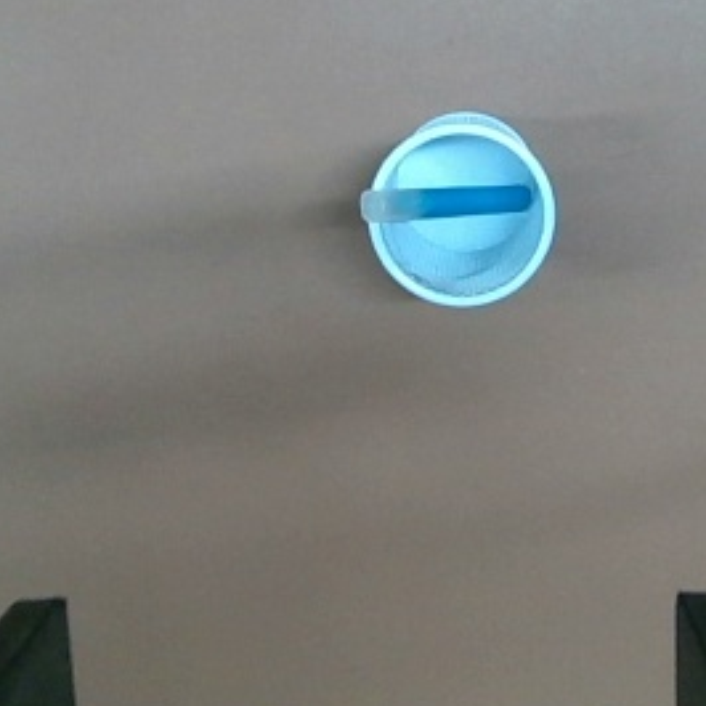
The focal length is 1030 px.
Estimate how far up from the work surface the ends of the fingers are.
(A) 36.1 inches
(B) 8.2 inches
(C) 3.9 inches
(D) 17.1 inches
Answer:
(D) 17.1 inches
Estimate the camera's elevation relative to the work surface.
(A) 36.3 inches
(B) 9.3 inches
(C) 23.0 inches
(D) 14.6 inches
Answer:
(C) 23.0 inches
